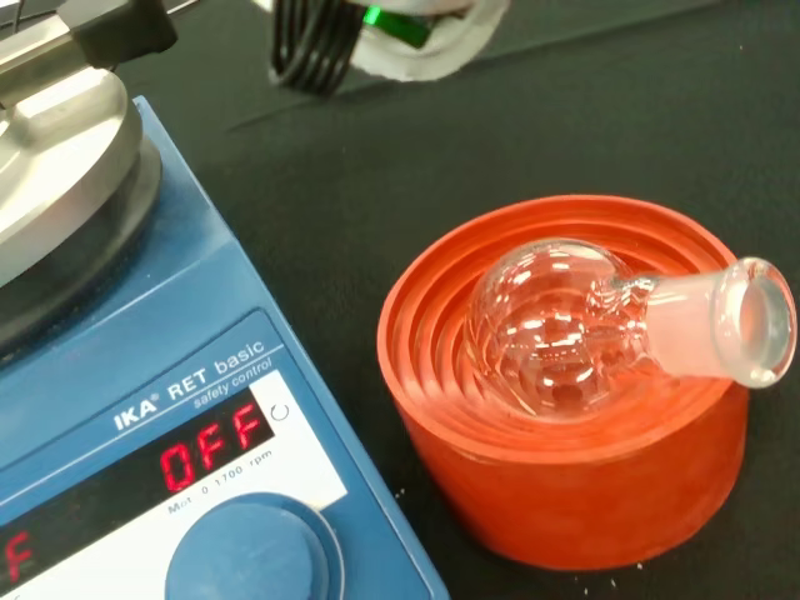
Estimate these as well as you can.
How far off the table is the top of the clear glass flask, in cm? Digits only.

7.3

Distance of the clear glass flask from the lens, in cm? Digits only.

18.9

